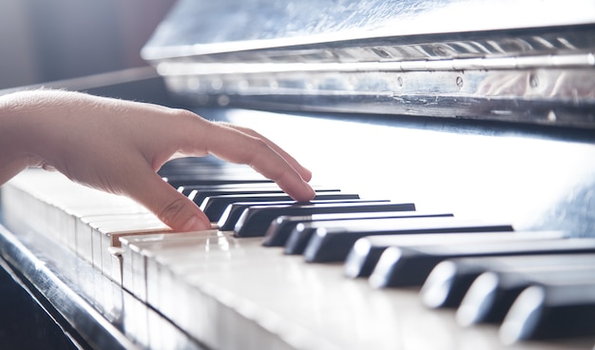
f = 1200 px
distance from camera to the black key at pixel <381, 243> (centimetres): 49.3
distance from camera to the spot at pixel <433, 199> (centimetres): 62.7
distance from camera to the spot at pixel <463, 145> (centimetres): 61.5
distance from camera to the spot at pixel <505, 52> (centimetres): 55.7
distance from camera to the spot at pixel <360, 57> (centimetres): 68.6
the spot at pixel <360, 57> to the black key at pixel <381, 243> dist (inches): 8.5
